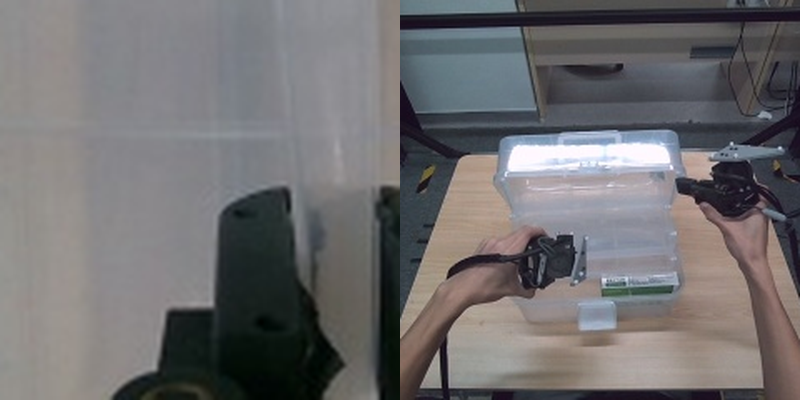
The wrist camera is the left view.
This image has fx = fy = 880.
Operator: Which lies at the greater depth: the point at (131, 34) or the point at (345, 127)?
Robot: The point at (131, 34) is further away.
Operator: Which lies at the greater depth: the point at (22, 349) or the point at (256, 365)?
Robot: The point at (22, 349) is further away.
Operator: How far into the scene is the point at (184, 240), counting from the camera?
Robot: 198 mm or so.
